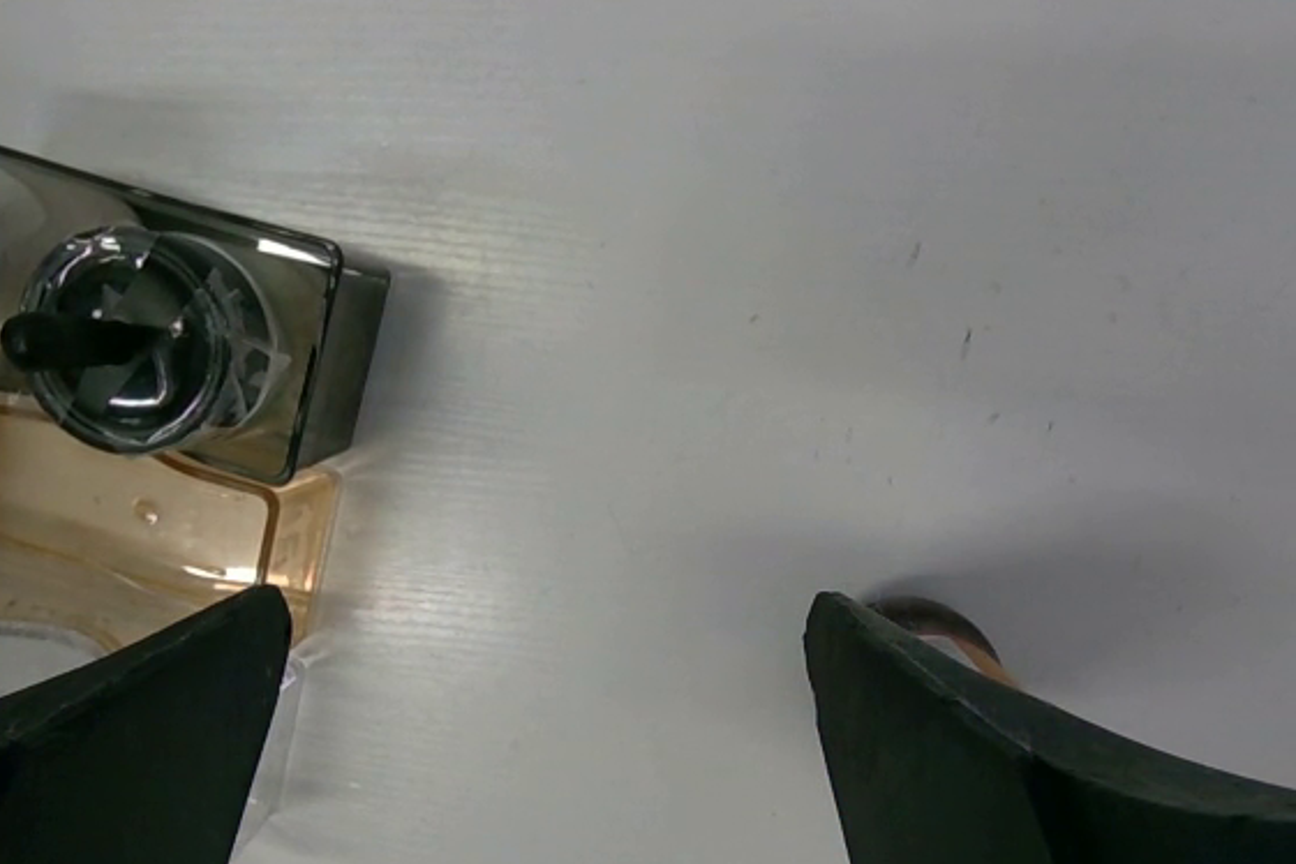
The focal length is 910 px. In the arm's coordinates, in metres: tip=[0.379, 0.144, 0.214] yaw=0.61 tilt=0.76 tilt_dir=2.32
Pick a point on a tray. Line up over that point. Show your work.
Tray: at (26, 523)
Where the gripper would land: (635, 481)
Error right in the picture: about -0.254 m
Error up in the picture: about -0.021 m
Picture right, in the arm's axes = (cos(yaw), sin(yaw)) = (cos(0.61), sin(0.61)) = (0.820, 0.573)
Picture up, in the arm's axes = (-sin(yaw), cos(yaw)) = (-0.573, 0.820)
Move = error right * picture right + error up * picture up = -0.254 * (0.820, 0.573) + (-0.021) * (-0.573, 0.820) = (-0.196, -0.163) m
Target = tip + move = (0.379, 0.144) + (-0.196, -0.163) = (0.183, -0.019) m
Length of the move = sqrt((-0.196)^2 + (-0.163)^2) = 0.255 m
Lined up already (within 0.02 m)? 0.255 >= 0.02, so no
